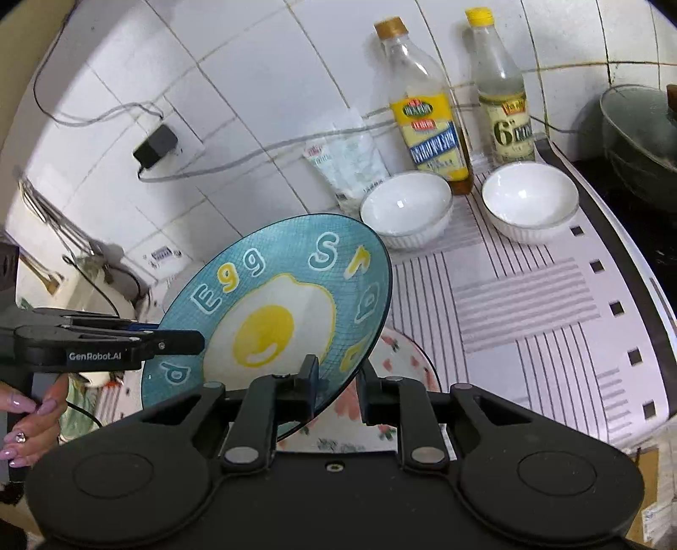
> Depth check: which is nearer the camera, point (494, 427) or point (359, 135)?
point (494, 427)
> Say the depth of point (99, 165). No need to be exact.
0.44 meters
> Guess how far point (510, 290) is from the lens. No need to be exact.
0.30 meters
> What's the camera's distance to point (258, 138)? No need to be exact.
0.44 meters
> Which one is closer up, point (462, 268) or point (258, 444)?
point (258, 444)
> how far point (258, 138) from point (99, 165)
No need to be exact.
0.33 meters
